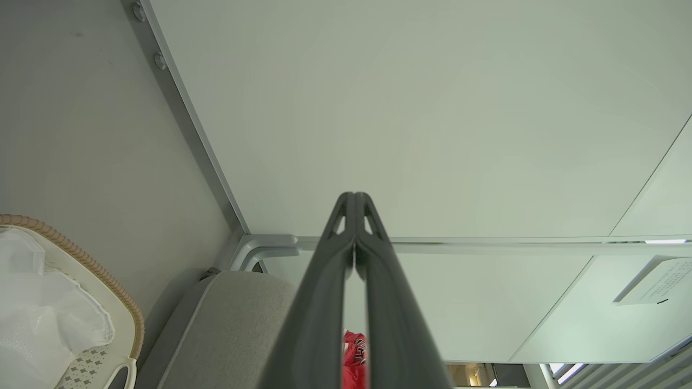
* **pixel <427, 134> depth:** 63.5 centimetres
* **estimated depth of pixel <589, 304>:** 94.0 centimetres
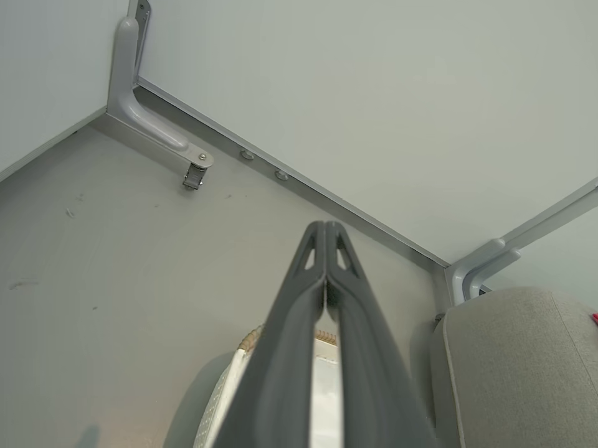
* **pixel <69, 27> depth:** 41.2 centimetres
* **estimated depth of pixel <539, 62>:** 52.2 centimetres
